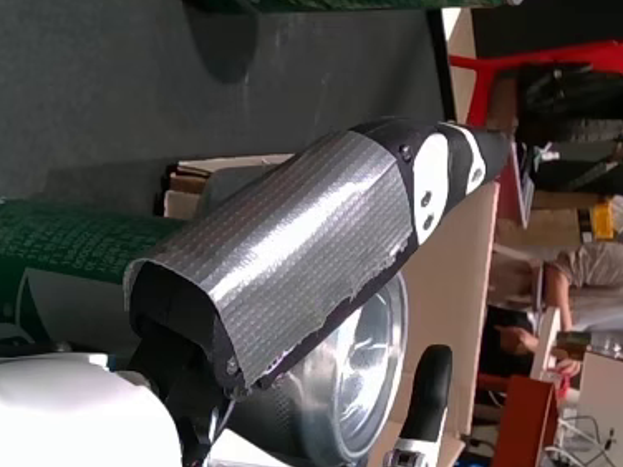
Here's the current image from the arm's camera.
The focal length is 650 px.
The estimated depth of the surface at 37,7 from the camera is 20.7cm.
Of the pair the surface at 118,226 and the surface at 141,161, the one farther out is the surface at 141,161.
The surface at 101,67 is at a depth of 23.4cm.
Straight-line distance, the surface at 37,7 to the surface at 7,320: 10.5cm.
